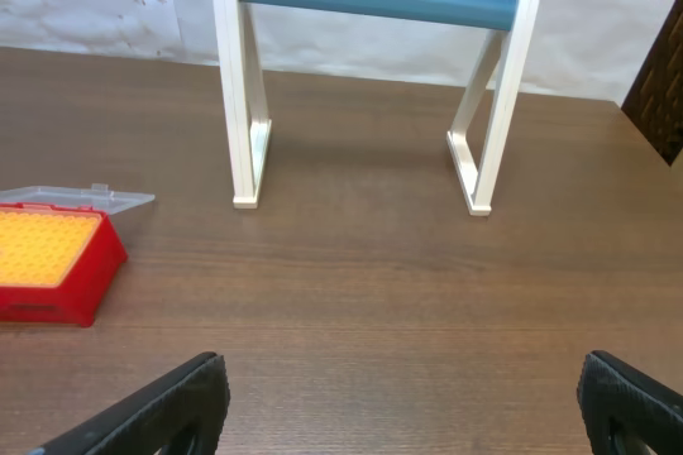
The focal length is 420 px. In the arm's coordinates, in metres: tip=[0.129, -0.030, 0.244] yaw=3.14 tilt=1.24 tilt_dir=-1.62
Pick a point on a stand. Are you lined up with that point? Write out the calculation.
Stand: pixel (243, 89)
Spot straight below the gripper: below the image
Error right in the image ~ -0.148 m
Error up in the image ~ 0.333 m
Image right, in the arm's axes = (cos(yaw), sin(yaw)) = (cos(3.14), sin(3.14)) = (-1.000, 0.002)
Image up, in the arm's axes = (-sin(yaw), cos(yaw)) = (-0.002, -1.000)
Move = error right * image right + error up * image up = -0.148 * (-1.000, 0.002) + 0.333 * (-0.002, -1.000) = (0.147, -0.333) m
New position = tip + move = (0.129, -0.030) + (0.147, -0.333) = (0.276, -0.363) m
Length of the move = sqrt(0.147**2 + (-0.333)**2) = 0.364 m
Lined up (within 0.02 m)? 0.364 >= 0.02, so no
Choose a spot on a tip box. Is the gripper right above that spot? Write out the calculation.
Tip box: pixel (51, 258)
Spot straight below the gripper: below the image
Error right in the image ~ -0.264 m
Error up in the image ~ 0.162 m
Image right, in the arm's axes = (cos(yaw), sin(yaw)) = (cos(3.14), sin(3.14)) = (-1.000, 0.002)
Image up, in the arm's axes = (-sin(yaw), cos(yaw)) = (-0.002, -1.000)
Move = error right * image right + error up * image up = -0.264 * (-1.000, 0.002) + 0.162 * (-0.002, -1.000) = (0.264, -0.163) m
New position = tip + move = (0.129, -0.030) + (0.264, -0.163) = (0.393, -0.193) m
Length of the move = sqrt(0.264**2 + (-0.163)**2) = 0.310 m
Lined up (within 0.02 m)? 0.310 >= 0.02, so no
